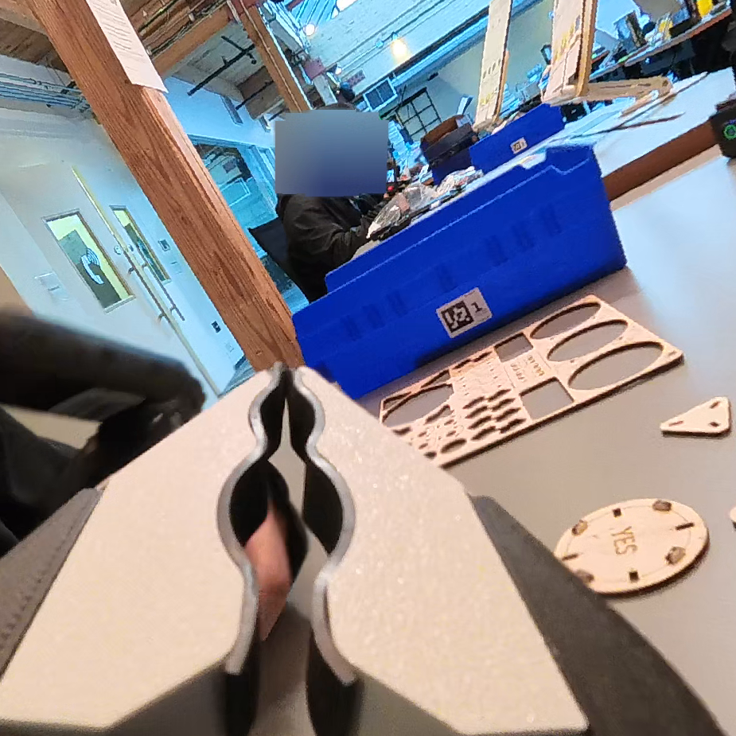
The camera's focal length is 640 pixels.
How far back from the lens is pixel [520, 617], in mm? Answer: Around 76 millimetres.
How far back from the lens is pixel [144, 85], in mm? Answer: Around 1976 millimetres.
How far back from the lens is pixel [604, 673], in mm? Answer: Around 70 millimetres.
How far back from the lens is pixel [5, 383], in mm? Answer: Around 219 millimetres.
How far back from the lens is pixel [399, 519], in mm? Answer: Around 90 millimetres.
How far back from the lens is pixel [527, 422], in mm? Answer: Around 381 millimetres.
